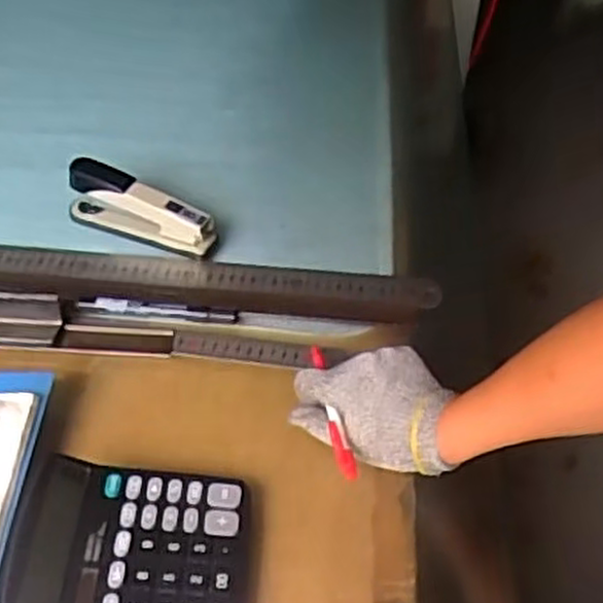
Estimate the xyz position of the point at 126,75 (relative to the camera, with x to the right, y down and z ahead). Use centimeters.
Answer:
(-21.1, -27.1, 96.9)

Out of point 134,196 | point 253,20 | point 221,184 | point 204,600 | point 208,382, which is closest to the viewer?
point 204,600

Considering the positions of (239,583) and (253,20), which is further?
(253,20)

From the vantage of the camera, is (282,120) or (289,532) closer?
(289,532)

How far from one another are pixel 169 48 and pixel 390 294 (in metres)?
0.537

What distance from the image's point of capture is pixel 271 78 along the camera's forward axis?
1.004 metres

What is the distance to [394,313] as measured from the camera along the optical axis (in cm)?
70.0

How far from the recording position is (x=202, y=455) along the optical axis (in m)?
0.600

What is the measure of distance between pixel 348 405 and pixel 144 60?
0.650 meters

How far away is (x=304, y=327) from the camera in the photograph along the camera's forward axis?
2.285 feet

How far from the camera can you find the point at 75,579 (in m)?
0.495

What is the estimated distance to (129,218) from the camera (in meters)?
0.773

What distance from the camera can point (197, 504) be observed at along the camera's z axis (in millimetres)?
543

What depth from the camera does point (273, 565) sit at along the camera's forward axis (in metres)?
0.527

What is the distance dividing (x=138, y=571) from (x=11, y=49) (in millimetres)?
802

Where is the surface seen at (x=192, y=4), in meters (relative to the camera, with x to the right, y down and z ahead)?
(-0.150, -0.412, 1.118)

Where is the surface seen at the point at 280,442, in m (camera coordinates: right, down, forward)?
(-0.016, 0.108, 0.599)

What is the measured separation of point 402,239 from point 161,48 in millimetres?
456

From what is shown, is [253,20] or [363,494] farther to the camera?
[253,20]

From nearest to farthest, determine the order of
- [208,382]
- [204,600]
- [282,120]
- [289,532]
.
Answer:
[204,600] < [289,532] < [208,382] < [282,120]

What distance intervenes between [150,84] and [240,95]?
10.6 cm

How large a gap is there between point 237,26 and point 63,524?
74.9 centimetres

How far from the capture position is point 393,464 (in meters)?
0.569
